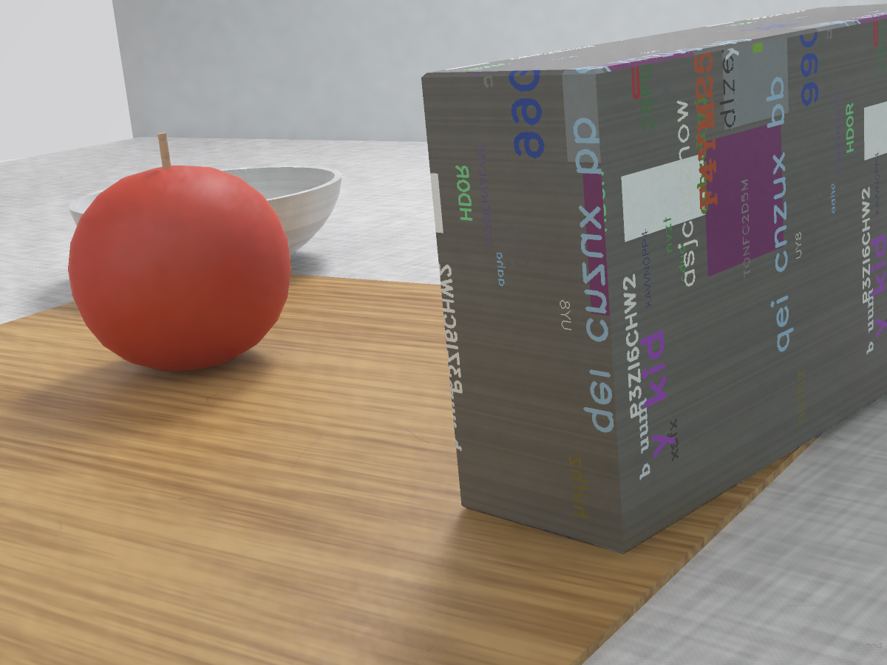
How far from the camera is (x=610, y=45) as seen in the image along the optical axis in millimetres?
277

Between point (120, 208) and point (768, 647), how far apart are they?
8.95 inches

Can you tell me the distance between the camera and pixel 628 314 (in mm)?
235

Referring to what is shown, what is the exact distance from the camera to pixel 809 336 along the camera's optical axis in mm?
284

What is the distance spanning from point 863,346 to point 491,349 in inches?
3.96

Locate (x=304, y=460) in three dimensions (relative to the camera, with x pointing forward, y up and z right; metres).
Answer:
(0.309, -0.030, -0.033)

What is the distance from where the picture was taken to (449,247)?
10.04 inches

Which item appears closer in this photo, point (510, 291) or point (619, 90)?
point (619, 90)

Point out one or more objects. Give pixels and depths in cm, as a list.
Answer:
- box [659, 263]: 24.0 cm

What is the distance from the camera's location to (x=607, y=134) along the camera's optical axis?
0.224 metres

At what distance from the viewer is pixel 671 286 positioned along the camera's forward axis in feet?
0.800

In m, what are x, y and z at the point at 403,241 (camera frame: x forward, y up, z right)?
(0.564, 0.039, -0.017)

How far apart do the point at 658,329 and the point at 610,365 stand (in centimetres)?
1.5

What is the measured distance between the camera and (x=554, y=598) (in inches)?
9.06

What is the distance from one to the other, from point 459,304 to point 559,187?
0.037 metres

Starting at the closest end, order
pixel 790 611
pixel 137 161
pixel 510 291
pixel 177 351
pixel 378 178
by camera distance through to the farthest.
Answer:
pixel 790 611
pixel 510 291
pixel 177 351
pixel 378 178
pixel 137 161

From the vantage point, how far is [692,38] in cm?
27.3

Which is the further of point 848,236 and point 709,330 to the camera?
point 848,236
